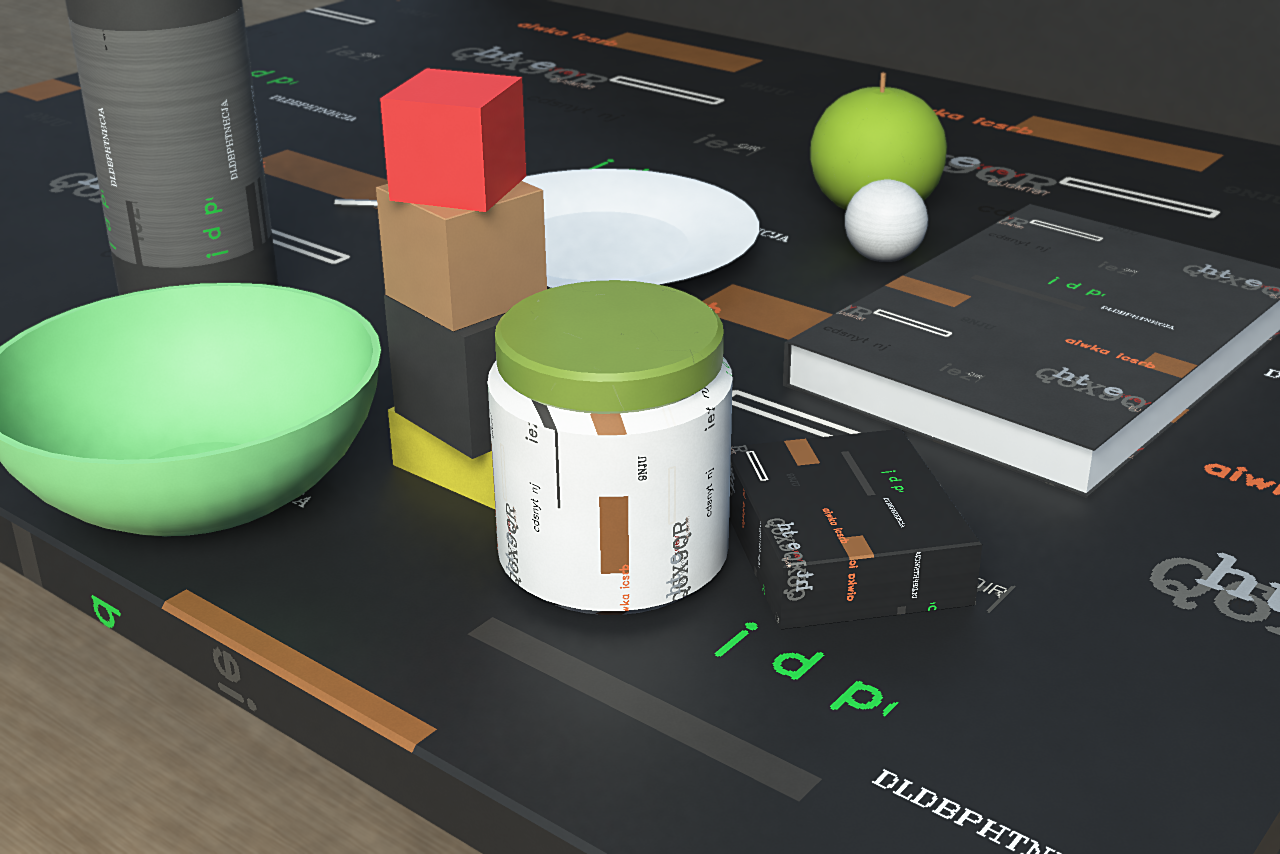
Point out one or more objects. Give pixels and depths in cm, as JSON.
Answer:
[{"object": "plate", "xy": [638, 226], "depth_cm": 87.0}, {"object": "ball", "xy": [886, 220], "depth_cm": 80.7}]

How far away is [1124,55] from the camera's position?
107.6 cm

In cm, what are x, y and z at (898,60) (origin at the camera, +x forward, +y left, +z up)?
(118.6, -19.3, 27.4)

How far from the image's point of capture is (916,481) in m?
0.587

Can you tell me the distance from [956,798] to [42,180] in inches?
27.82

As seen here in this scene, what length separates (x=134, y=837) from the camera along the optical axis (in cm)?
168.6

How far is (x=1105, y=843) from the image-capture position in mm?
461

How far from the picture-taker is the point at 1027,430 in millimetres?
636

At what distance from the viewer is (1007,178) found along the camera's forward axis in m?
0.944

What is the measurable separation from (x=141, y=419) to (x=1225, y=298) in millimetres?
490

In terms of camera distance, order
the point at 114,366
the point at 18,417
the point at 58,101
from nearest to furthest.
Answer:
1. the point at 18,417
2. the point at 114,366
3. the point at 58,101

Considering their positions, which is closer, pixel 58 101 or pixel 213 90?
pixel 213 90

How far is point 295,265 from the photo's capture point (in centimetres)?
83.7

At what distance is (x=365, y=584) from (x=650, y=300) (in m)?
0.147

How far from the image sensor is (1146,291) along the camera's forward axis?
745 millimetres

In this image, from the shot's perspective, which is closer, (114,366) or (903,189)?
(114,366)

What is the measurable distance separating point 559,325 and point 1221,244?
46.3cm

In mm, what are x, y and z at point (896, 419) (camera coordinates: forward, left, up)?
(679, -110, 3)
